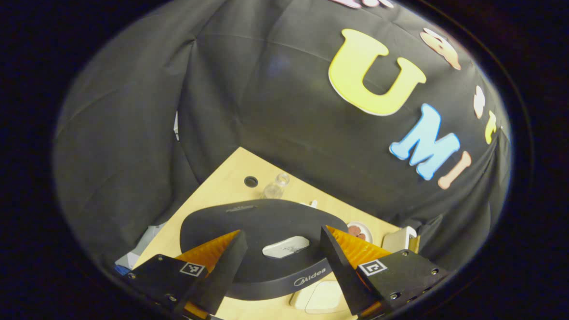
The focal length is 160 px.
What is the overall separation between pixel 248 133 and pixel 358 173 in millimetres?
565

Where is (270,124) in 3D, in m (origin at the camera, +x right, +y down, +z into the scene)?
(-0.061, -0.174, 0.640)

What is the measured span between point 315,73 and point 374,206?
864 millimetres

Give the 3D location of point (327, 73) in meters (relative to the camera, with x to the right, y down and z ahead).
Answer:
(0.150, -0.340, 0.438)

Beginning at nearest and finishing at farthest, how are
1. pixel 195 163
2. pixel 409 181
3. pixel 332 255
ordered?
1. pixel 332 255
2. pixel 409 181
3. pixel 195 163

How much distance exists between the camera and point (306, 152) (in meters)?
0.68

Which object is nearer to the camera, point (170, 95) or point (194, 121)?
point (170, 95)

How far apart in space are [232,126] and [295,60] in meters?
0.44

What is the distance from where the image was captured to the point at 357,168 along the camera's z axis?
2.170 ft

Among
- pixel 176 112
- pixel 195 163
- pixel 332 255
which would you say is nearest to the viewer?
pixel 332 255

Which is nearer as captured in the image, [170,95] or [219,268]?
[219,268]

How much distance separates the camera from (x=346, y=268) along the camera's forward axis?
0.07m

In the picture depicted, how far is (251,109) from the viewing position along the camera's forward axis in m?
0.61

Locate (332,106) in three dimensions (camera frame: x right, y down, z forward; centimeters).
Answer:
(17.7, -22.2, 51.6)

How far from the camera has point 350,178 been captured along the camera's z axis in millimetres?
708

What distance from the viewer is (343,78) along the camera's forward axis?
43.1 cm

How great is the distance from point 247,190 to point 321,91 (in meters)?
0.51

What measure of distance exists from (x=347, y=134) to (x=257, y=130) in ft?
1.28

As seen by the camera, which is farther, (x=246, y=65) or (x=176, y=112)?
(x=176, y=112)

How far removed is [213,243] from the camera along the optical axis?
0.11 m

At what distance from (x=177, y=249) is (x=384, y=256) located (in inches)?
20.37

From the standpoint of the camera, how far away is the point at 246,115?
0.64 meters

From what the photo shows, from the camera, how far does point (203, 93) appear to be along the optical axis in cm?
55.4
